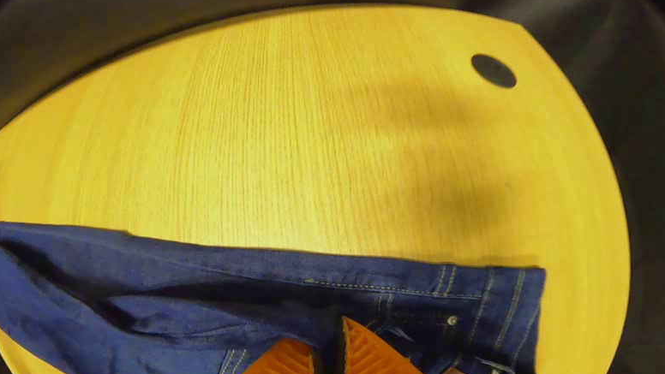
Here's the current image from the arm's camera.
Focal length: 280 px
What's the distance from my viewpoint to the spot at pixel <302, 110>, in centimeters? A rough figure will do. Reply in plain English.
The distance from the camera to the spot at pixel <302, 110> is 22 centimeters.
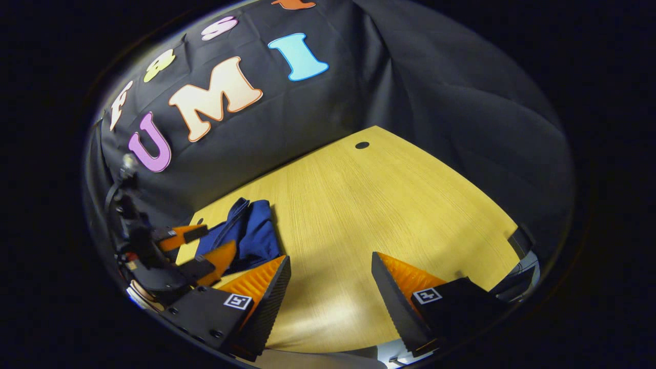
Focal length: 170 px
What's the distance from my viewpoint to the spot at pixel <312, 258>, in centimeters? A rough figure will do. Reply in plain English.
The distance from the camera to the spot at pixel <312, 258> is 34 centimeters.
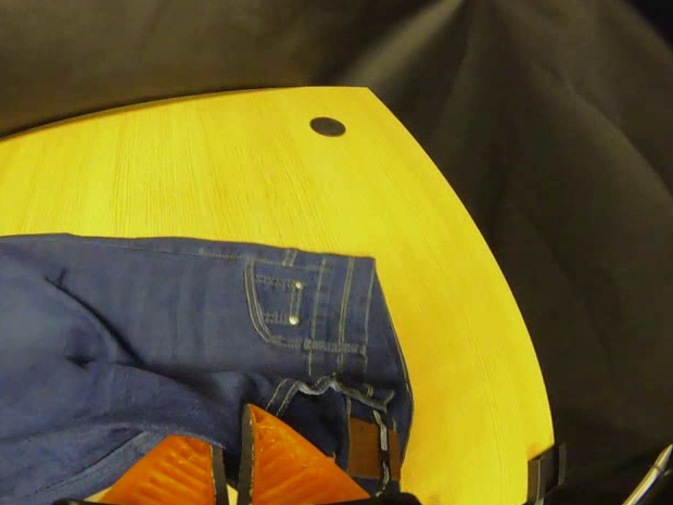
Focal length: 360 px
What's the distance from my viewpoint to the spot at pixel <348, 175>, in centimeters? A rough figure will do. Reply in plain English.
The distance from the camera to the spot at pixel <348, 175> is 44 centimeters.
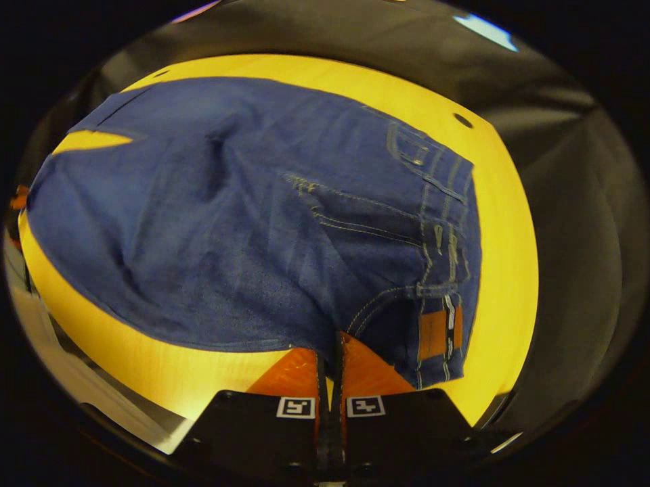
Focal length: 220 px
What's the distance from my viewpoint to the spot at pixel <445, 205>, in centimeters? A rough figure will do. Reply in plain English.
The distance from the camera to the spot at pixel <445, 205> is 19 centimeters.
